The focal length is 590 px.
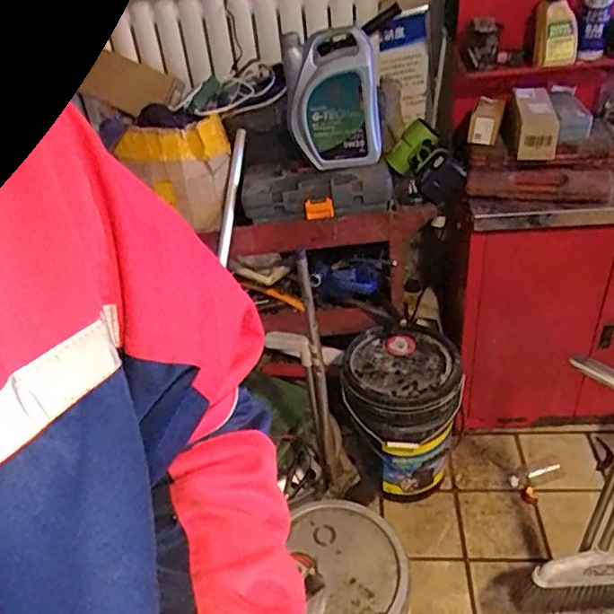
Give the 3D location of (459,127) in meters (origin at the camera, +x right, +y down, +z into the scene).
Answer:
(0.451, -0.531, 1.745)

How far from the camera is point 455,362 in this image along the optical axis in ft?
5.118

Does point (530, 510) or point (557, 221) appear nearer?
point (557, 221)

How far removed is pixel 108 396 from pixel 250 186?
138.0cm

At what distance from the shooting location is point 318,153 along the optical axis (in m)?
1.493

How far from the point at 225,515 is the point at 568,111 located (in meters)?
1.439

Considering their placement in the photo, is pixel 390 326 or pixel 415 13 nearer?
pixel 390 326

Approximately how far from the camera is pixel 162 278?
281 mm

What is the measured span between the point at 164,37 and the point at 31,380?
1.817m

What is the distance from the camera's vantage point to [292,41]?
136.8 centimetres

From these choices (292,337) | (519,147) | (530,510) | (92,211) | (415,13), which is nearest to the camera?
(92,211)

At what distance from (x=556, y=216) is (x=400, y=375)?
551 mm

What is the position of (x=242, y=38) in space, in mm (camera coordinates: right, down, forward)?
(-188, -786, 1720)

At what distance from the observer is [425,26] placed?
1.789 m

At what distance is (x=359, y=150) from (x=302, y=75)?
225 mm

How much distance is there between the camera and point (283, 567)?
33.5 centimetres

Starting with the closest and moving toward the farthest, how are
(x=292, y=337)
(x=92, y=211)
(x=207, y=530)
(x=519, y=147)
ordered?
(x=92, y=211)
(x=207, y=530)
(x=292, y=337)
(x=519, y=147)

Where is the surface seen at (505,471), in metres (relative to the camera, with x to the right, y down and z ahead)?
(0.597, 0.495, 1.767)

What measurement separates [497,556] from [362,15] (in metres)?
1.539

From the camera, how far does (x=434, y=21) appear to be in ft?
5.611

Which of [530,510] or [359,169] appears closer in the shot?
[359,169]

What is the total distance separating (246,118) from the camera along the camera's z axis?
1.579 meters

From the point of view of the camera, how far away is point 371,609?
1.118m
